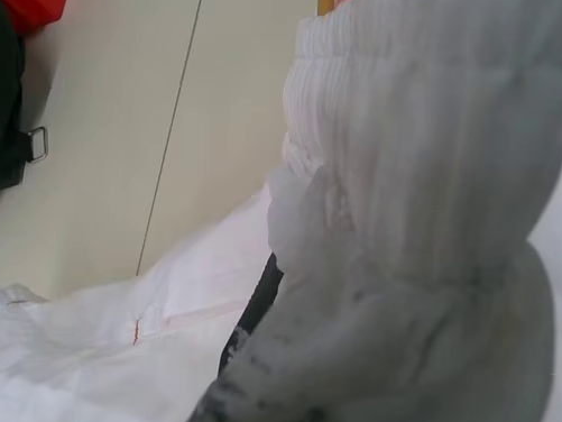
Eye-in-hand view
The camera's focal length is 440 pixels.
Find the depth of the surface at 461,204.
About 8.0 cm from the camera.

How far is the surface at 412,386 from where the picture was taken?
About 6.7 cm.

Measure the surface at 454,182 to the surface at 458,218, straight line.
That's roughly 0.7 cm.

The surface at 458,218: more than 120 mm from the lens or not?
no

